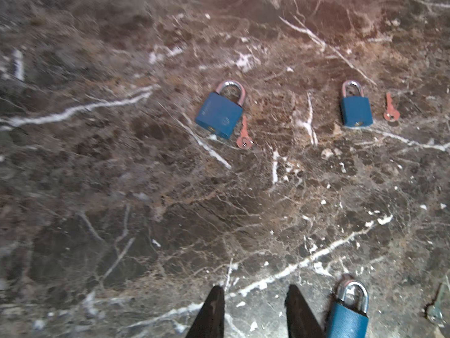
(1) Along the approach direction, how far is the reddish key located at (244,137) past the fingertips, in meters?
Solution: around 0.187 meters
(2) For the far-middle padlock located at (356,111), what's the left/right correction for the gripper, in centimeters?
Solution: right: 13.5 centimeters
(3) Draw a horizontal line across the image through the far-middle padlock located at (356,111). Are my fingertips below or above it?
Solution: below
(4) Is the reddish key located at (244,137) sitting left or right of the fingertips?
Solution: left
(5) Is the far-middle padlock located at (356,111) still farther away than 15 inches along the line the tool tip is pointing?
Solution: no
